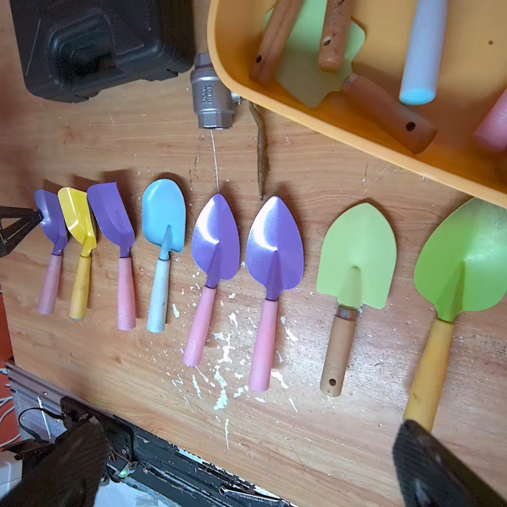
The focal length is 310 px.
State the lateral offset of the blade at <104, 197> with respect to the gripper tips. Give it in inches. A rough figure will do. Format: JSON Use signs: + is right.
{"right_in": -8}

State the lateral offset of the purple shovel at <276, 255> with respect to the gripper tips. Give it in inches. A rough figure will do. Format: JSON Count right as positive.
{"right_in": 1}

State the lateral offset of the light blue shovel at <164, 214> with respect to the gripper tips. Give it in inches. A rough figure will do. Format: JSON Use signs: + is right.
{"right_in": -5}

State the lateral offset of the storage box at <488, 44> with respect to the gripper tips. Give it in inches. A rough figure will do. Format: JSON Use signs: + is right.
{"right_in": 7}

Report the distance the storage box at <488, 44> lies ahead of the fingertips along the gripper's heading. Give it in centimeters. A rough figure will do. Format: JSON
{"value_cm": 22}

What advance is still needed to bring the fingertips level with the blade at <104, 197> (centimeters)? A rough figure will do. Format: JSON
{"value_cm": 36}

